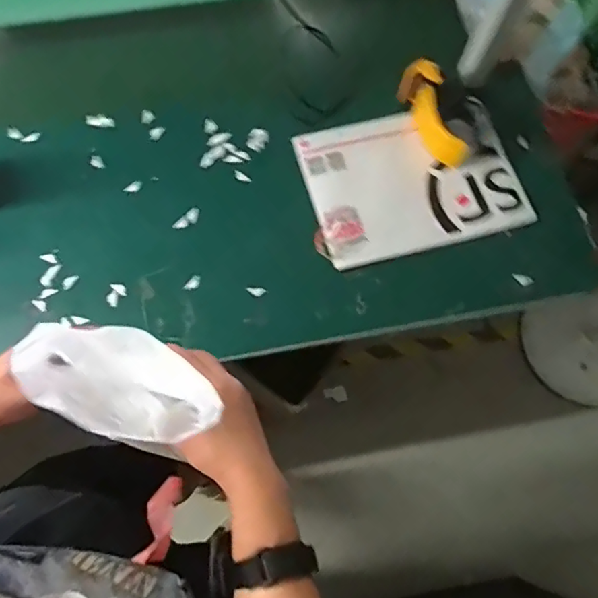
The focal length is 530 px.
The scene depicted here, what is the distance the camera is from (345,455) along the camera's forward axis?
145.8 cm

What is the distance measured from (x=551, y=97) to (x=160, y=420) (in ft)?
3.575

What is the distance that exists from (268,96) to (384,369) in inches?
33.78

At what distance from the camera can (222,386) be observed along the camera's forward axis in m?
0.486

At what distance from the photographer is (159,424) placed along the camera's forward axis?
16.20 inches

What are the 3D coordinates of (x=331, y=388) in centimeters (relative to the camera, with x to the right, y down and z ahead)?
(9.0, 24.7, 147.5)

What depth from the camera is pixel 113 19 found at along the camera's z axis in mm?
950

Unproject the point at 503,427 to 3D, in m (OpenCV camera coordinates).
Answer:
(0.544, 0.341, 1.416)

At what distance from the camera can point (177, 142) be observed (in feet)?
2.799

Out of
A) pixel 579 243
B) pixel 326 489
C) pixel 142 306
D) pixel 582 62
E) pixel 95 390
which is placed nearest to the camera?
pixel 95 390

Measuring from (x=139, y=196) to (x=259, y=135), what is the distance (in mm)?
215

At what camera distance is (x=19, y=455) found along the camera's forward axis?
69.1 cm

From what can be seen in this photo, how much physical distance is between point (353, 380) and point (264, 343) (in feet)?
2.399

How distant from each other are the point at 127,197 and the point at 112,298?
0.166 meters

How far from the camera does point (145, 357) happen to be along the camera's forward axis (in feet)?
1.434

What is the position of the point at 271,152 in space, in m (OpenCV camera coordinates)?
(-0.045, -0.238, 0.864)

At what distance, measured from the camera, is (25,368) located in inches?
15.70

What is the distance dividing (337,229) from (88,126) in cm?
43.6

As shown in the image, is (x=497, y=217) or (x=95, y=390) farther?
(x=497, y=217)

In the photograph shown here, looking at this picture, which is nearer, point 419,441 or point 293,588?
point 293,588

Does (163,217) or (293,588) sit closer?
(293,588)

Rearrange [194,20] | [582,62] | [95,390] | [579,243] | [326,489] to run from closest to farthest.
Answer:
[95,390], [579,243], [194,20], [582,62], [326,489]

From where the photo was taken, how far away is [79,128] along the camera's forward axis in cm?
85.5
